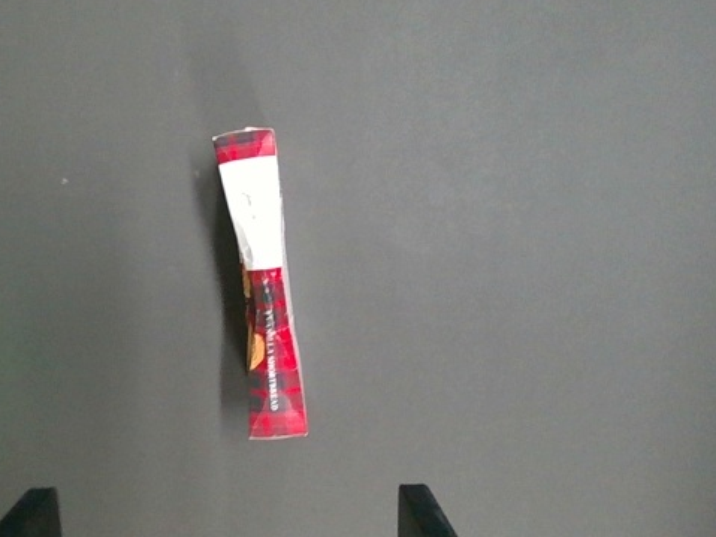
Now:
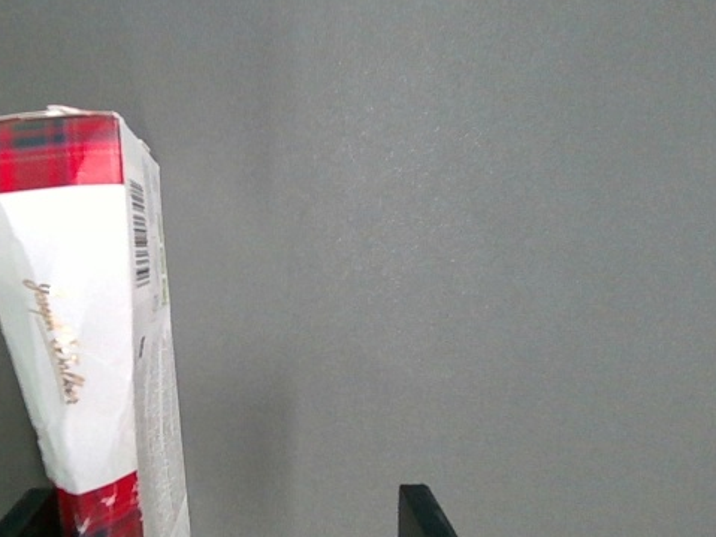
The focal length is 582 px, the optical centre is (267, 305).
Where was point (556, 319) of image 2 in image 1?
[486, 216]
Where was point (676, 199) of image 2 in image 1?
[551, 147]
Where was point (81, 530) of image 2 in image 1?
[264, 283]
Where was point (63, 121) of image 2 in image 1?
[252, 134]
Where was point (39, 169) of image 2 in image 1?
[244, 151]
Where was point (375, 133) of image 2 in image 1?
[383, 123]
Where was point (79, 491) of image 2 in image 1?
[263, 269]
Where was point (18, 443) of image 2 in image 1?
[207, 291]
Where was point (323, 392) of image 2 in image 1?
[361, 260]
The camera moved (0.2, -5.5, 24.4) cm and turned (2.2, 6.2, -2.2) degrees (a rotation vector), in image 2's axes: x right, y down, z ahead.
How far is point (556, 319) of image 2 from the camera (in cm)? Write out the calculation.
Match in image 1: (486, 216)
Lens distortion: small
With the camera's turn undone = (486, 216) rotated by (-2.2, -6.2, 2.2) degrees = (418, 248)
Shift in x = 418 - 556 = -138 px
Pixels from centre = 418 - 267 = 151 px
Depth = (focal length × move right - pixels from centre × move ahead) / shift = (582 × 0.2 - 151 × 24.4) / (-138) = (116.4 - 3684.4) / (-138) = -3568 / (-138) = 25.9 cm
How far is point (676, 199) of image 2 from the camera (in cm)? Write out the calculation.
Match in image 1: (551, 147)
Lens distortion: small
With the camera's turn undone = (551, 147) rotated by (-2.2, -6.2, 2.2) degrees = (480, 187)
Shift in x = 480 - 676 = -196 px
Pixels from centre = 480 - 267 = 213 px
Depth = (focal length × move right - pixels from centre × move ahead) / shift = (582 × 0.2 - 213 × 24.4) / (-196) = (116.4 - 5197.2) / (-196) = -5080.8 / (-196) = 25.9 cm
